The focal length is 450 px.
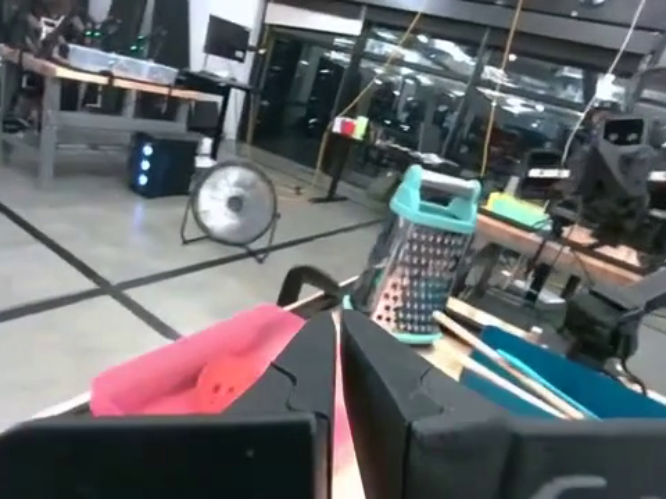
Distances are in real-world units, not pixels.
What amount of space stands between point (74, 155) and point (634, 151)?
384.8cm

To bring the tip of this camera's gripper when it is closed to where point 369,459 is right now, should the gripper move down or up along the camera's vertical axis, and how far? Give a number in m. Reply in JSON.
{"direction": "down", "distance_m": 0.017}

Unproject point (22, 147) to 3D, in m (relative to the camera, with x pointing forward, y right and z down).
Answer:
(3.144, -2.293, -0.755)

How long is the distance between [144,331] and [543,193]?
5.744 feet

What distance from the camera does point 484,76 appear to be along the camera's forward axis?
456.5 centimetres

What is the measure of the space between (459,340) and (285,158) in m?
5.013

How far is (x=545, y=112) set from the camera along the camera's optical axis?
4.364 m

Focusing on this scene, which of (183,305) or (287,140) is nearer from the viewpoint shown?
(183,305)

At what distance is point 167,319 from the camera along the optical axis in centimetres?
203.0

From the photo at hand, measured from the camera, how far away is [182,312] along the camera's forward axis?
6.960 ft

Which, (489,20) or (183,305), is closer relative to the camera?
(183,305)

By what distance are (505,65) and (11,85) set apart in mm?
4256

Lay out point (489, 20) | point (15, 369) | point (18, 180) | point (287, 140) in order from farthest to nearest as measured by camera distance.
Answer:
point (287, 140) > point (489, 20) > point (18, 180) > point (15, 369)

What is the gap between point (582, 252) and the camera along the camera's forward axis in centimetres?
182.6

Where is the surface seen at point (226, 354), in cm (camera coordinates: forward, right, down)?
(49.0, -11.8, 11.6)

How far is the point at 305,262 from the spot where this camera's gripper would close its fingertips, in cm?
308.8

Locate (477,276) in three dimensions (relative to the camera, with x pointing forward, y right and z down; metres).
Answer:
(3.049, 0.953, 0.180)

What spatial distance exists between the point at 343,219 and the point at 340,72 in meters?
1.796

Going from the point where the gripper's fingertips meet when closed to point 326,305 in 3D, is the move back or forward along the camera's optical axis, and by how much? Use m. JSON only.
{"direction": "forward", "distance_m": 0.611}

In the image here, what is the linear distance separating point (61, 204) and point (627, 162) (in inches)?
124.70

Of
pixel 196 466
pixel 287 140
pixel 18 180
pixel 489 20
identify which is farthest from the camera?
pixel 287 140

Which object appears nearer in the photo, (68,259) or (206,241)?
(68,259)

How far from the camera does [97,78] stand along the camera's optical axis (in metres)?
2.928

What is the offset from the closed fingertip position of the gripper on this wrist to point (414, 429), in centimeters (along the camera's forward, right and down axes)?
(-5.1, 0.8, 0.3)

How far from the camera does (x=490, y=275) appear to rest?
10.061ft

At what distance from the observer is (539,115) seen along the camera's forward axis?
439.3cm

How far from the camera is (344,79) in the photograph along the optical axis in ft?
16.729
